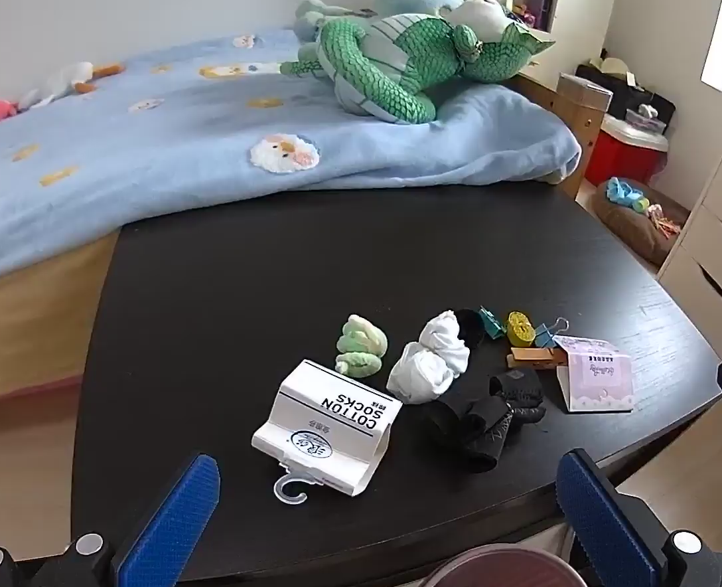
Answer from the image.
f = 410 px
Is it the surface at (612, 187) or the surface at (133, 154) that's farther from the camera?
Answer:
Between the surface at (612, 187) and the surface at (133, 154), the more distant from the lens is the surface at (612, 187).
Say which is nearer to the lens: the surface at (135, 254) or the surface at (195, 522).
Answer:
Of the surface at (195, 522) and the surface at (135, 254), the one nearer the lens is the surface at (195, 522).
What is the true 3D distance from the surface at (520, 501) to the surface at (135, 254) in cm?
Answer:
From the surface at (520, 501) to the surface at (135, 254) it is 41.4 cm.
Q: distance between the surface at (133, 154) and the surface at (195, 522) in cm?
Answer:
The vector from the surface at (133, 154) to the surface at (195, 522) has a length of 54.2 cm.
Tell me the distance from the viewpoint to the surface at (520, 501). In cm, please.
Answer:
The surface at (520, 501) lies at roughly 22.2 cm from the camera.
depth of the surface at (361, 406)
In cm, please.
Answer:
The surface at (361, 406) lies at roughly 22.3 cm from the camera.
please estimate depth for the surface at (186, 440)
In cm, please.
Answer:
The depth of the surface at (186, 440) is 23.7 cm.
